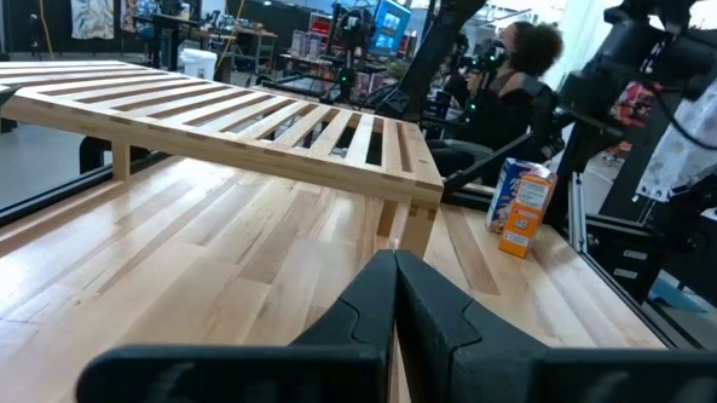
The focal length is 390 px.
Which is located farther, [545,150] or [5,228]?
[545,150]

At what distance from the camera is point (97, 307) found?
330 millimetres

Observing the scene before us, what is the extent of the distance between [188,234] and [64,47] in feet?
16.724

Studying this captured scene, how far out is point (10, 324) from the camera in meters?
0.297

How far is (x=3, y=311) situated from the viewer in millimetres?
308

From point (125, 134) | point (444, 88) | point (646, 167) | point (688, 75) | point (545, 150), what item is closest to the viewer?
point (125, 134)

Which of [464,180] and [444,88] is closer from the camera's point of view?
[464,180]

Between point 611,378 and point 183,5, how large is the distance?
200.09 inches

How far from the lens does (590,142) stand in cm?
70.7

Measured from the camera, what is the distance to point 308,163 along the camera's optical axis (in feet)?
0.873

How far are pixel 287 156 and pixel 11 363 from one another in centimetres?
23.6

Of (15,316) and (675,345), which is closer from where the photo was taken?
(15,316)

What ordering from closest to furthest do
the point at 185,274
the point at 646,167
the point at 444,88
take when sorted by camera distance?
the point at 185,274
the point at 444,88
the point at 646,167

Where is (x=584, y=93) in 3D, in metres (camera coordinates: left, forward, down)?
(-0.296, 0.506, -0.141)

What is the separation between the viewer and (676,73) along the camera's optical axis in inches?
18.75

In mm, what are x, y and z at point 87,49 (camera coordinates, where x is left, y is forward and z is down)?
(3046, 4376, -1713)

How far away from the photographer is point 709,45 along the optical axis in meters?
0.460

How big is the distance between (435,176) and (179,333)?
243mm

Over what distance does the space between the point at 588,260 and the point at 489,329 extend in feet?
2.176

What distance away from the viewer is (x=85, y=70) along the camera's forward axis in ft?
1.284

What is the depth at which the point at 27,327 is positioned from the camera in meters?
0.298

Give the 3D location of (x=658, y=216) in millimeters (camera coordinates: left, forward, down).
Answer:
(-570, 731, 28)

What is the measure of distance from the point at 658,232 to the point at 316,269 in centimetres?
66.5
